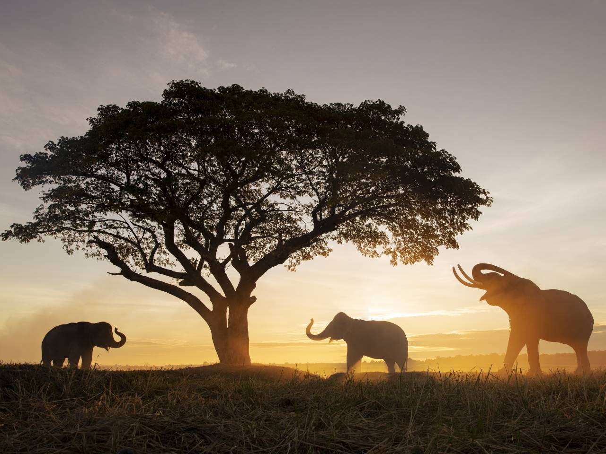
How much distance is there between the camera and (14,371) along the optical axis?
27.0 ft

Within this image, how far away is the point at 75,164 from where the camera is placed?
61.6 ft

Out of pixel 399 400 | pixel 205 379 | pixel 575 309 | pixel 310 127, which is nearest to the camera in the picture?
pixel 399 400

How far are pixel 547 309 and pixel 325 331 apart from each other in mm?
8467

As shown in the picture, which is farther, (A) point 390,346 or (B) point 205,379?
(A) point 390,346

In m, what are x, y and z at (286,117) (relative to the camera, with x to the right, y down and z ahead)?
(-0.59, -3.96, 17.67)

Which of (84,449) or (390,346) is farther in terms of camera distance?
(390,346)

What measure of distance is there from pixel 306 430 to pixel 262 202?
16.8 metres

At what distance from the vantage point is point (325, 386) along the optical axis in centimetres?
581

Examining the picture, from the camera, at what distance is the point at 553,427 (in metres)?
3.81

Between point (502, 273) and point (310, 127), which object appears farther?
point (310, 127)

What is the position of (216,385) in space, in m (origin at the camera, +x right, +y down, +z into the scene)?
(-1.17, 2.13, 6.61)

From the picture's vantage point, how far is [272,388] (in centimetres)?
572

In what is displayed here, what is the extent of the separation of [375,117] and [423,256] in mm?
6455

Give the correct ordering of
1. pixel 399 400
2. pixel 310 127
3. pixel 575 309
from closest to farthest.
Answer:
pixel 399 400
pixel 575 309
pixel 310 127

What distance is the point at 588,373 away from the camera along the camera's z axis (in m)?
10.3

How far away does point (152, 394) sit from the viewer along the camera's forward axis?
6.05m

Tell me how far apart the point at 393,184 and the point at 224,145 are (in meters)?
6.70

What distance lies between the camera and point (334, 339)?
62.8ft

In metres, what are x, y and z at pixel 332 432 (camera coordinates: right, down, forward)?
(0.22, 1.52, 3.62)

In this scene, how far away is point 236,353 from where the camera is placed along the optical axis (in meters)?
18.7

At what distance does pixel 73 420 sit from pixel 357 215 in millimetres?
16859

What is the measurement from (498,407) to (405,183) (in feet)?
48.4
